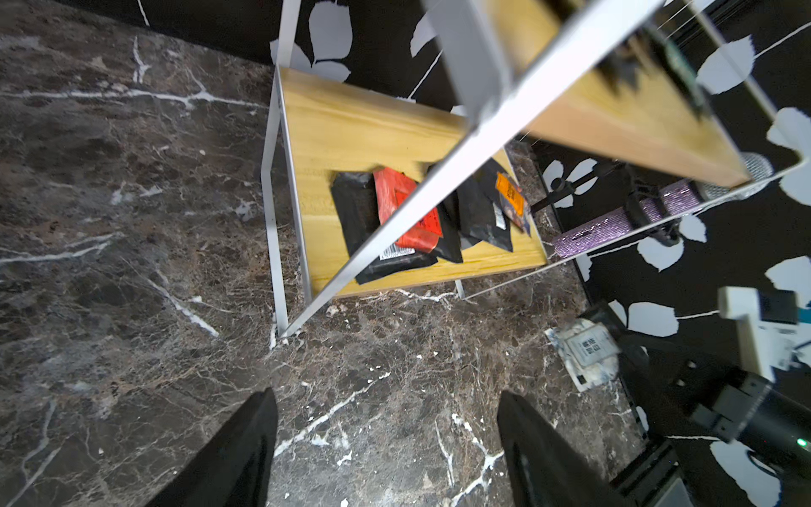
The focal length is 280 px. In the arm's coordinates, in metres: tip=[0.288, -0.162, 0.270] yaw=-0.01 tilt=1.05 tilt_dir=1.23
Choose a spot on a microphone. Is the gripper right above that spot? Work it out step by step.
Microphone: pixel (685, 194)
Spot straight below the gripper: (275, 407)
Gap right in the picture ≈ 0.393 m
Gap up in the picture ≈ 0.214 m
Picture right, in the arm's axes = (cos(yaw), sin(yaw)) = (cos(-0.01), sin(-0.01)) = (1.000, -0.010)
Picture up, in the arm's axes = (-sin(yaw), cos(yaw)) = (0.010, 1.000)
Move = gap right × picture right + gap up × picture up = 0.393 × (1.000, -0.010) + 0.214 × (0.010, 1.000) = (0.395, 0.210) m
Target = tip + move = (0.288, -0.162) + (0.395, 0.210) = (0.683, 0.048) m
Distance to move = √(0.395² + 0.210²) = 0.447 m
Lined up (within 0.02 m)? 0.447 ≥ 0.02, so no
